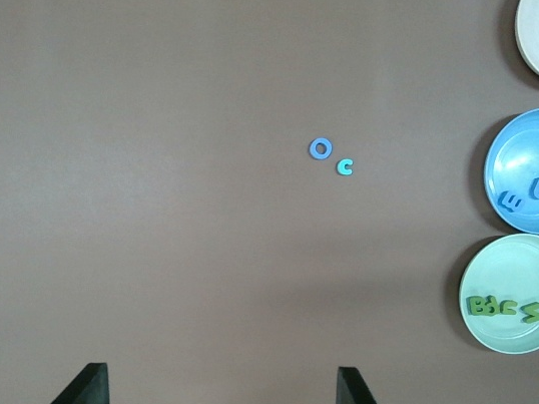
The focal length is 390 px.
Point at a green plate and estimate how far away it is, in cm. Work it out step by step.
Position in the image: (515, 293)
Endpoints: (511, 235), (511, 354)
Span in pixels = 354 - 235 = 119 px
Physical span ~ 19.9 cm
Depth = focal length * physical span / span in pixels = 390 * 19.9 / 119 = 65.2 cm
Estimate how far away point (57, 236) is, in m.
0.602
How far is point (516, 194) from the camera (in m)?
0.632
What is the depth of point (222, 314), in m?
0.628
